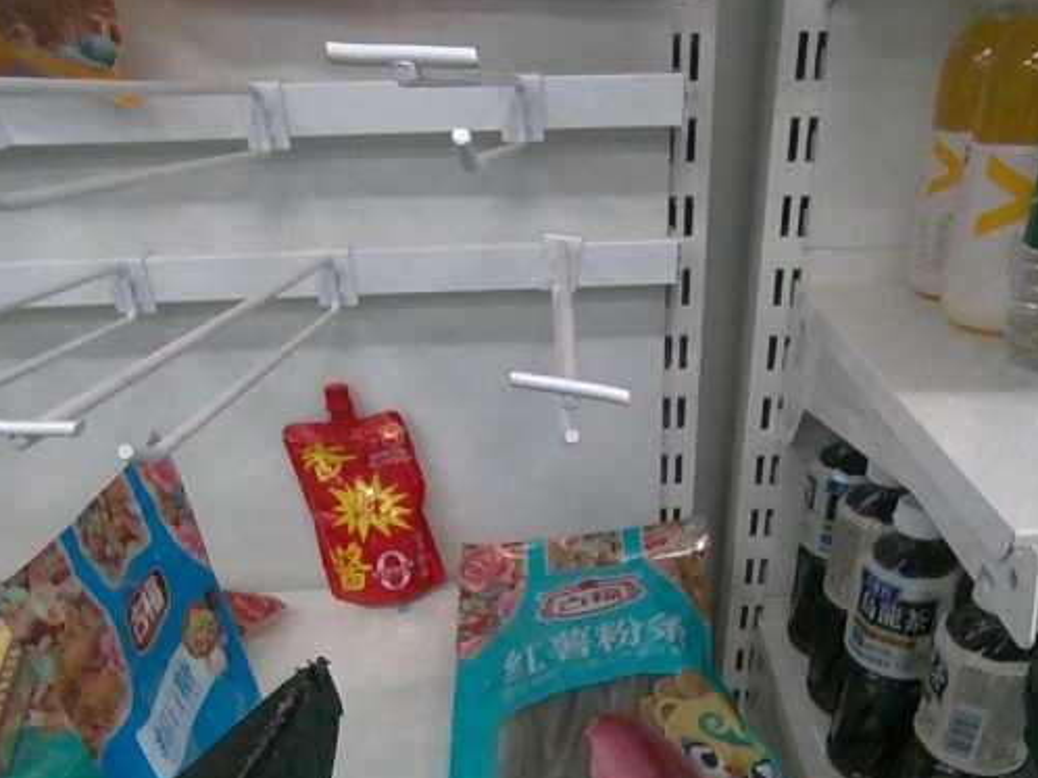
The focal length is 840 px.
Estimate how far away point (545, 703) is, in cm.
51.6
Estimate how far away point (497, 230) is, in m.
0.56
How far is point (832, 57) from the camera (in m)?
0.53
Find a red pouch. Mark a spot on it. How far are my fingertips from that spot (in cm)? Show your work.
Where the fingertips would meet: at (671, 702), depth ≈ 10.0 cm
Red pouch: at (361, 509), depth ≈ 63.9 cm
Forward = object depth - fingertip depth = 63.9 - 10.0 = 53.9 cm
Right of the fingertips ≈ -18.8 cm
Down from the fingertips ≈ -2.4 cm
Straight-line distance = √(forward² + right² + down²) = √(53.9² + (-18.8)² + (-2.4)²) = 57.1 cm
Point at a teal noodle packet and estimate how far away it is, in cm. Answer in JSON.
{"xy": [634, 776], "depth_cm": 44.7}
